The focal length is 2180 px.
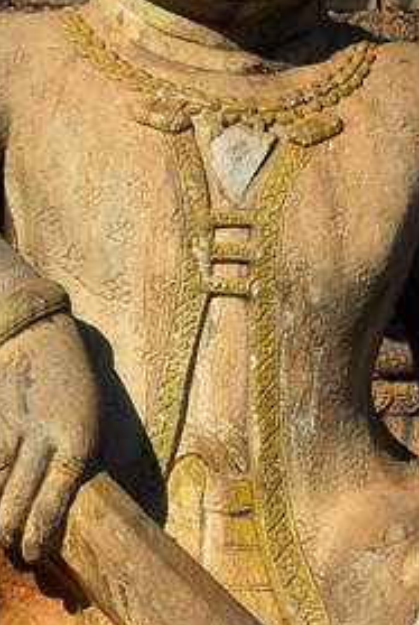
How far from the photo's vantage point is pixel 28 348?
366cm

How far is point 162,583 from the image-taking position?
3.65m

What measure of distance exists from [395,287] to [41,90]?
30.3 inches

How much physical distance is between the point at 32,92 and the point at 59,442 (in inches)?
32.4

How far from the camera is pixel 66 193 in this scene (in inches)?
159

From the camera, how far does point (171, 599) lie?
3637mm

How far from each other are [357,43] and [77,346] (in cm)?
101

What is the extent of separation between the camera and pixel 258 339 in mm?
3972

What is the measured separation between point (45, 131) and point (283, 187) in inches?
18.2

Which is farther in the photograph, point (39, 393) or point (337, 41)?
point (337, 41)

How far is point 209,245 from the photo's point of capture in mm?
3984

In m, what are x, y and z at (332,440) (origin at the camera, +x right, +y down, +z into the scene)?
(0.23, 0.23, 4.05)

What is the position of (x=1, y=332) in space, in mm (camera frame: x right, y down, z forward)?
(-350, 34, 3665)

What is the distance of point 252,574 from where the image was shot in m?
3.94

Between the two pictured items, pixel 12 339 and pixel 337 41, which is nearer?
pixel 12 339

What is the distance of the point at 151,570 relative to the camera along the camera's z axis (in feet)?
12.0

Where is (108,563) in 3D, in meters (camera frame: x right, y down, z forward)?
(-0.17, 0.42, 3.65)

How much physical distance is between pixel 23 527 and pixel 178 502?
0.39 metres

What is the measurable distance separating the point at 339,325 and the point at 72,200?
545 mm

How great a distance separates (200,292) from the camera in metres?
3.97
